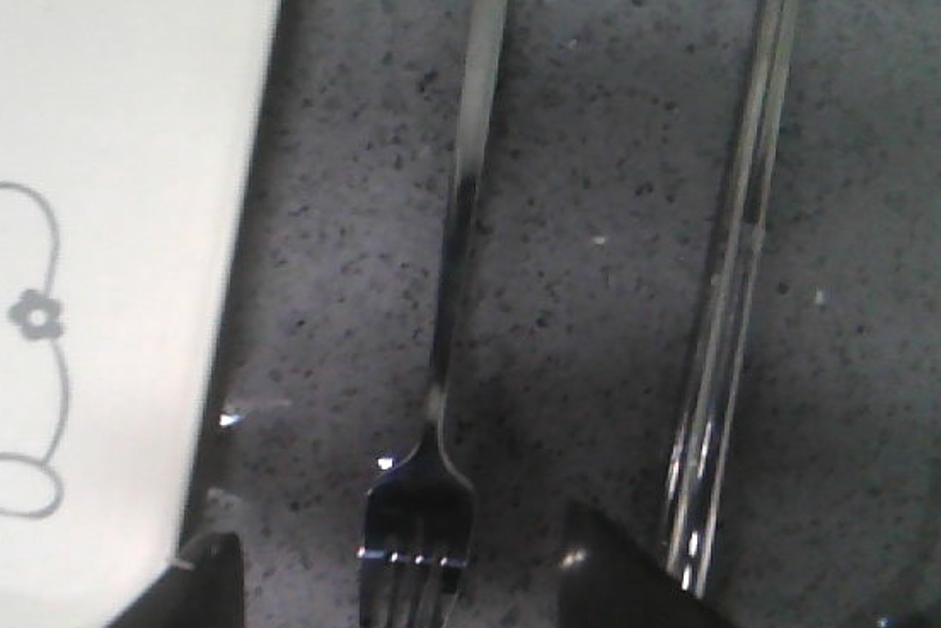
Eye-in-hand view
Q1. Can you tell me how I should move the hand, sideways, vertically and forward or back, to get to the white plate @ x=53, y=123?
A1. 7.7 cm to the left / 5.5 cm up / 9.2 cm forward

